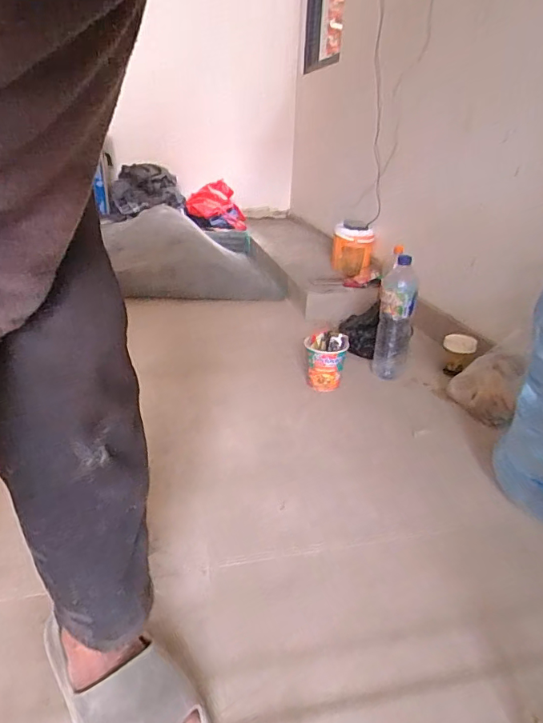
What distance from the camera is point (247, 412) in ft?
3.56

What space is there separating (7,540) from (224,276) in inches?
56.60

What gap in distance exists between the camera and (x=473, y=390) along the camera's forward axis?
107.2 centimetres

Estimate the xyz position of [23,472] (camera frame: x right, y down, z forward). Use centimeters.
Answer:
(-16.7, 7.5, 31.7)

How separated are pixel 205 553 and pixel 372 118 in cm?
143.7

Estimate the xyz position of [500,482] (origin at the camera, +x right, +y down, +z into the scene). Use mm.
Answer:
(407, 216, 835)

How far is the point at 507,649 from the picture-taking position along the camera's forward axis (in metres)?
0.56

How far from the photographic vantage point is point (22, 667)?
0.54 m

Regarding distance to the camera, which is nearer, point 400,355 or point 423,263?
point 400,355

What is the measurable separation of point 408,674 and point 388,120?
151.0 centimetres

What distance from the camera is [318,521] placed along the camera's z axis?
746 mm

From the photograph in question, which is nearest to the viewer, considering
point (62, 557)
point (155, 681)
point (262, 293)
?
point (62, 557)

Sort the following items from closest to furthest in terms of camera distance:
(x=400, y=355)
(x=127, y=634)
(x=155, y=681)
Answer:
(x=127, y=634)
(x=155, y=681)
(x=400, y=355)

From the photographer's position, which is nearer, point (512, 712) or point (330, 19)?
point (512, 712)

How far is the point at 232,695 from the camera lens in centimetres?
51.0

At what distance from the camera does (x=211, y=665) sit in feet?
1.78

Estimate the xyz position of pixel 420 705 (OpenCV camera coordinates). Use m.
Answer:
(0.162, 0.375, 0.512)

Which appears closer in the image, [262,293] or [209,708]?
[209,708]

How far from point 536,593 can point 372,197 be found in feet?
4.48

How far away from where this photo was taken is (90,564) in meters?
0.35

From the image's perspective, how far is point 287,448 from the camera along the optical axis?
0.93 meters

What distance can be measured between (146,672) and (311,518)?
34.3 centimetres

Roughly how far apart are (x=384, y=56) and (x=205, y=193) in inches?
46.33
